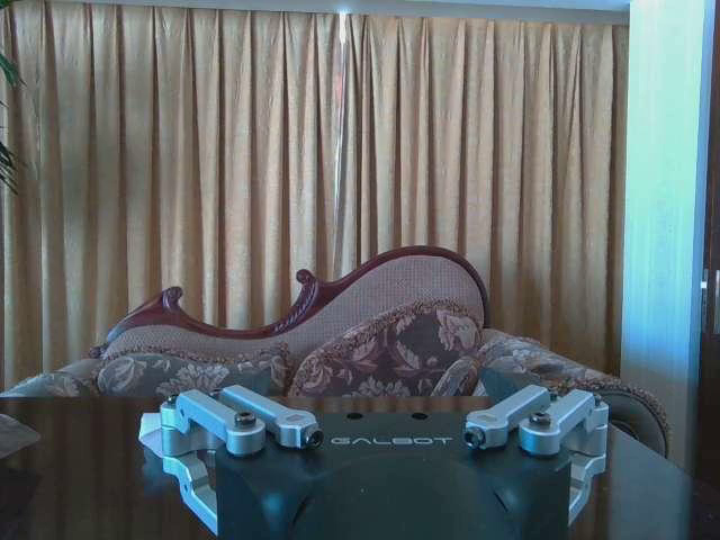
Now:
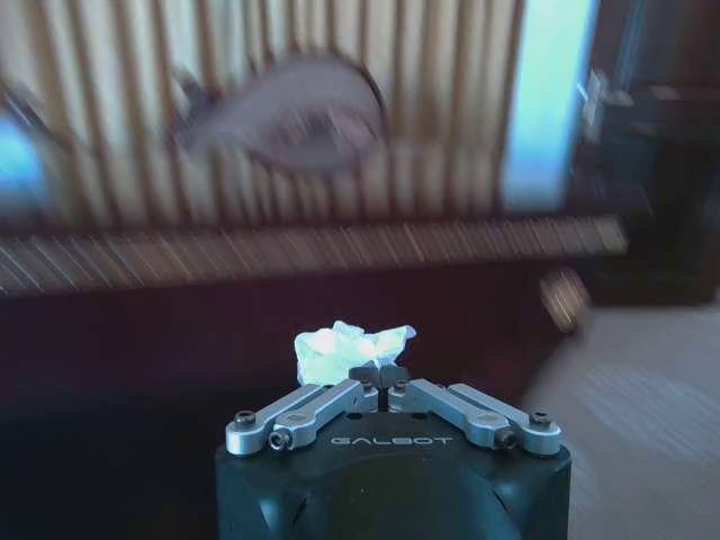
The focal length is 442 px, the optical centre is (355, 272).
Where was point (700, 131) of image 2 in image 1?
out of view
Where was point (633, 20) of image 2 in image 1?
out of view
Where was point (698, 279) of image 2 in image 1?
out of view
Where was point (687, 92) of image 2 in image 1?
out of view
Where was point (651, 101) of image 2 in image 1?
out of view
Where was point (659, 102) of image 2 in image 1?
out of view
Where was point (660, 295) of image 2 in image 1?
out of view
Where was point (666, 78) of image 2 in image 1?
out of view
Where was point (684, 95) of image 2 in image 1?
out of view
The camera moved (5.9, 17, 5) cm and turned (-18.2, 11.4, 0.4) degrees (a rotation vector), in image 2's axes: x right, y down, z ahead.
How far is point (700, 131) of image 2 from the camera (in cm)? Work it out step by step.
In image 1: out of view, so can't triangulate
Depth by eye ≈ 145.0 cm
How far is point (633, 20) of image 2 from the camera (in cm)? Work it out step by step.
In image 1: out of view, so can't triangulate
Depth by eye ≈ 142.9 cm
